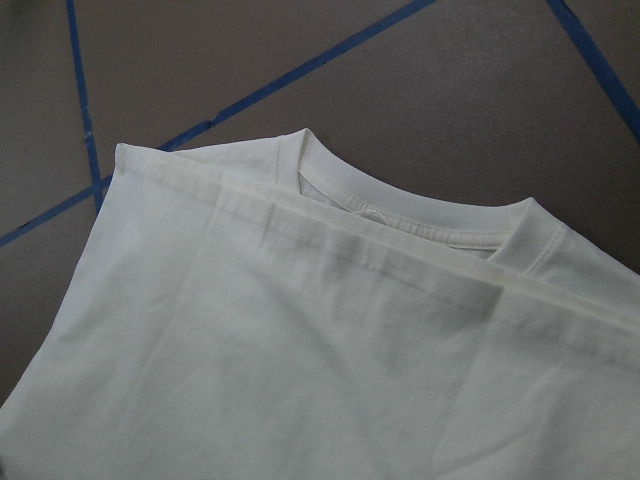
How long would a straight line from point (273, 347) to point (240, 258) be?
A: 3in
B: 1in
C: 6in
A
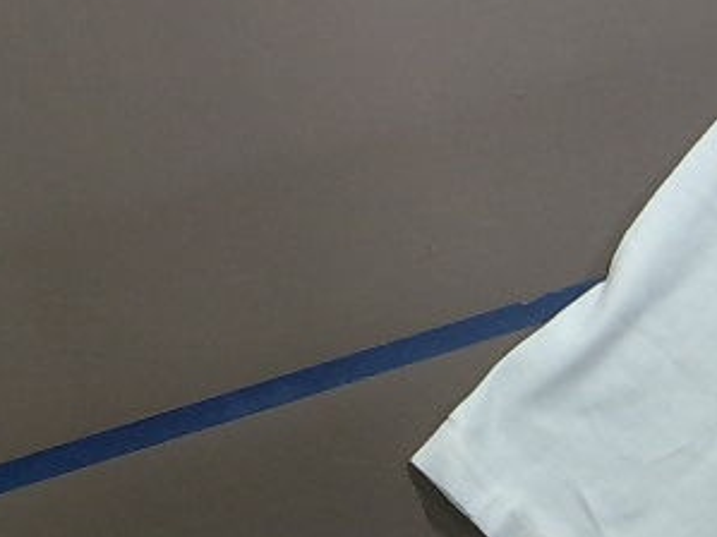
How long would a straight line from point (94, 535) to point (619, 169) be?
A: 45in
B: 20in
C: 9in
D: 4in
C
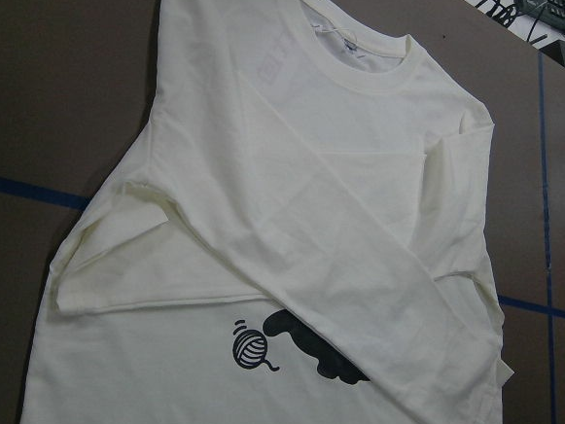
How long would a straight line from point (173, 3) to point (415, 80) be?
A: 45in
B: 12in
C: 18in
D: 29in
B
